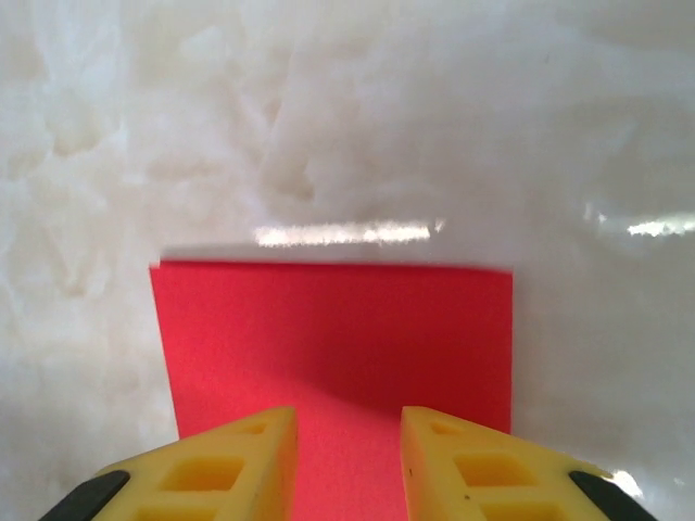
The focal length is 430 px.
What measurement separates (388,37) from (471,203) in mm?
40

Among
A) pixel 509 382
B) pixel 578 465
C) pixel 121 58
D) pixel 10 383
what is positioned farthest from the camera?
pixel 10 383

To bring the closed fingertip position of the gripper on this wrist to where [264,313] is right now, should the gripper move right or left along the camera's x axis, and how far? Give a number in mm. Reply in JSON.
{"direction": "left", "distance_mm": 22}

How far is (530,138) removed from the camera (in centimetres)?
8.5

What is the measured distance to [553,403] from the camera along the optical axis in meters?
0.093

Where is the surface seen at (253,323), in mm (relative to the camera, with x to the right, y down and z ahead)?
(-25, 16, 113)

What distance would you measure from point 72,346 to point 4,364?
37 millimetres

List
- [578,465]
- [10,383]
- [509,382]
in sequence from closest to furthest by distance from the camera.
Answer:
[578,465] → [509,382] → [10,383]

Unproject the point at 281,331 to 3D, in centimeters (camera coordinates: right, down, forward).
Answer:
(-1.7, 1.7, 11.0)

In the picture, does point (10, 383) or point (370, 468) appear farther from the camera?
point (10, 383)

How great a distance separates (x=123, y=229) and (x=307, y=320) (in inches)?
2.47

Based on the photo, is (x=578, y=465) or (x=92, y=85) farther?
(x=92, y=85)

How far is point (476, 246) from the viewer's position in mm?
93

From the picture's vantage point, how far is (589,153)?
0.270 ft

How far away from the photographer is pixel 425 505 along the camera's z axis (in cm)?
6.8

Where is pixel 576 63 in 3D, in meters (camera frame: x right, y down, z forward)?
(0.043, -0.038, 0.081)

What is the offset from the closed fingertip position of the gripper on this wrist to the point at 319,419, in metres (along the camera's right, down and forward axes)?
(-0.008, 0.005, 0.018)

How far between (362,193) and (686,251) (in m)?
0.065

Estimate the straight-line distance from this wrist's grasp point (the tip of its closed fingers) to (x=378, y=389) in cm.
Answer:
1.4

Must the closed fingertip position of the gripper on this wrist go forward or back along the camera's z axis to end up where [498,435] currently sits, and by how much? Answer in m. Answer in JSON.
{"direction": "back", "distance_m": 0.019}

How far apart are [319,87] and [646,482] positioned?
111 millimetres

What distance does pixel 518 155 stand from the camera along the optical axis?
8.7 cm

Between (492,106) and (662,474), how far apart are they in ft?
0.276

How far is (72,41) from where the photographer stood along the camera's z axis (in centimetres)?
11.8

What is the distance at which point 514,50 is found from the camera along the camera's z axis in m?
0.084

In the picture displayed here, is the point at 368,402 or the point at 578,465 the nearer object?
the point at 578,465

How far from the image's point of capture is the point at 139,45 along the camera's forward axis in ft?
0.364
